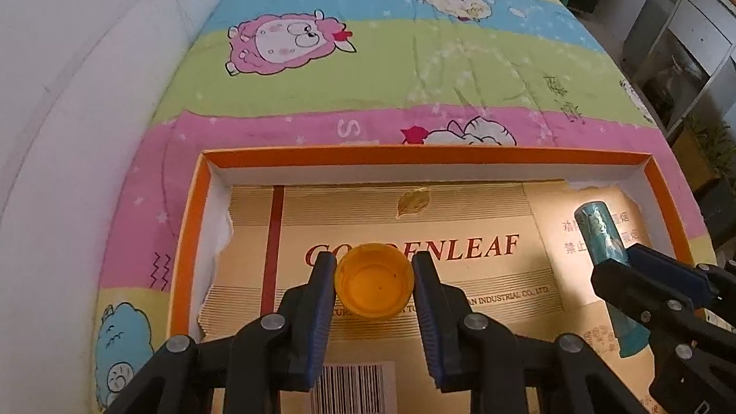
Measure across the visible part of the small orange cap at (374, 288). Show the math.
Actual size: about 3.0 cm
Opposite edges: (374, 242), (374, 320)
Size in pixels = 320 - 242 = 78 px
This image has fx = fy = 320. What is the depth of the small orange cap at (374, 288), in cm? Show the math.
Distance from the camera = focal length * actual size / size in pixels = 320 * 3.0 / 78 = 12.3 cm
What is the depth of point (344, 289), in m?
0.11
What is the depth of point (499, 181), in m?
0.19
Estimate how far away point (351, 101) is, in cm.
22.1
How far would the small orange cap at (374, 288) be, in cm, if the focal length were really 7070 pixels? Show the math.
Distance from the camera = focal length * actual size / size in pixels = 7070 * 3.0 / 78 = 271.9 cm
